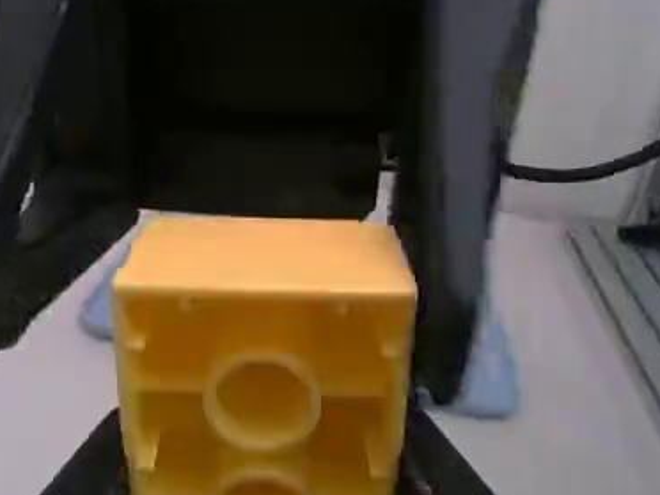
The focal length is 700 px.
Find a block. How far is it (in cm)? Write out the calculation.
Location: (263, 341)
Endpoints: (121, 412), (403, 412)
Apparent size = 403 − 121 = 282 px
Actual size ≈ 3.0 cm
Distance from the camera = focal length × actual size ÷ apparent size = 700 × 3.0 ÷ 282 = 7.4 cm
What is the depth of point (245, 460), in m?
0.076
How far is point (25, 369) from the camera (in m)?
0.545
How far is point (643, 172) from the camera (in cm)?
88.3
